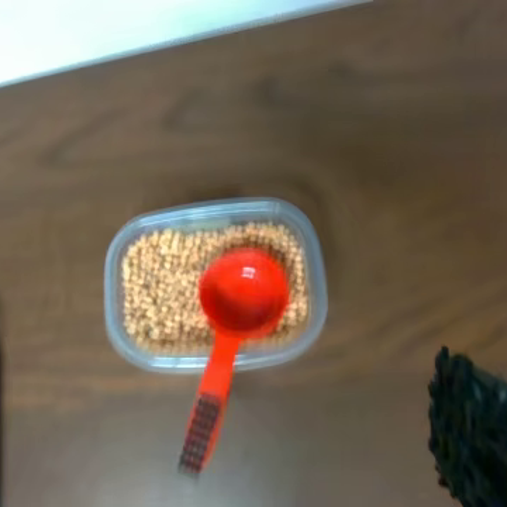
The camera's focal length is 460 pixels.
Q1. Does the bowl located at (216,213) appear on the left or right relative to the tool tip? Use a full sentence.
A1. In this image, the bowl located at (216,213) sits on the gripper's right.

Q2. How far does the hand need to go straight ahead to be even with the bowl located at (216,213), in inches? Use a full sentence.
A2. The approach-axis offset between the TCP and the bowl located at (216,213) is 10.2 inches.

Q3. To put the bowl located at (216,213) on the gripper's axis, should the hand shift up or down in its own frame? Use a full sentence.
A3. For pointing at the bowl located at (216,213), the required vertical shift in the gripper's frame is down.

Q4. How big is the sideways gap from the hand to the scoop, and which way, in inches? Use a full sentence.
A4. Relative to the jaws, the side-to-side position of the scoop is 1.6 inches to the right.

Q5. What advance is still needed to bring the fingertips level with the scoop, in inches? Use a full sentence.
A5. The scoop lies ahead of the gripper tips, along the gripper axis, by 9.0 inches.

